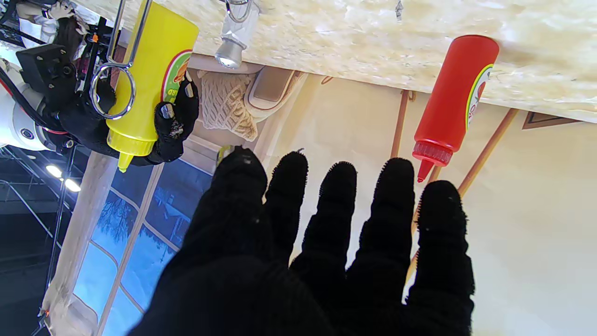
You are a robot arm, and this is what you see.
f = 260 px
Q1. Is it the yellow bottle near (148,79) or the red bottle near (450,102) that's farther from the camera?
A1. the red bottle

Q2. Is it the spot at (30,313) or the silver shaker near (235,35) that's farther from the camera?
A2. the spot at (30,313)

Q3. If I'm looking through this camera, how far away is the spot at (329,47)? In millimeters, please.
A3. ~402 millimeters

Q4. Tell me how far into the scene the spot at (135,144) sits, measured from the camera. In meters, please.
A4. ~0.23 meters

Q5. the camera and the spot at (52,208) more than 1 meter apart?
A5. yes

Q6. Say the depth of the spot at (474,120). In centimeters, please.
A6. ~44 centimeters

